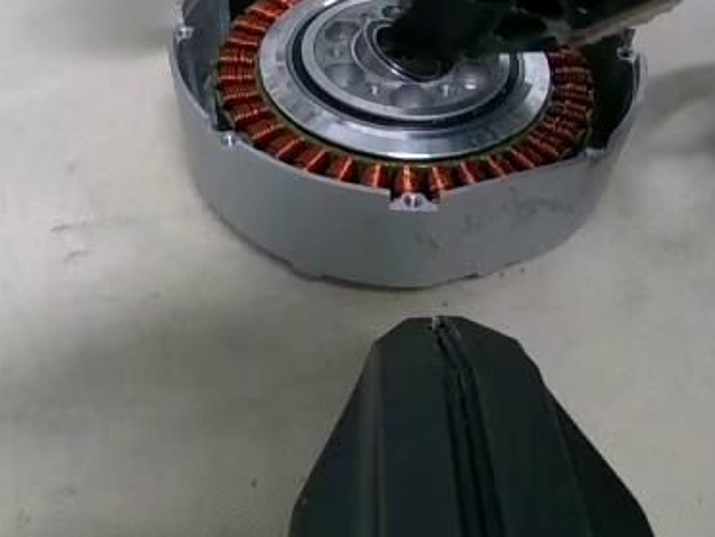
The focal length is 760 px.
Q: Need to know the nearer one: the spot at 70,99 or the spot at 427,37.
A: Pretty sure it's the spot at 427,37.
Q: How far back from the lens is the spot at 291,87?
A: Roughly 15.0 cm from the viewpoint.
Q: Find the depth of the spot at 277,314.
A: About 14.1 cm from the camera.
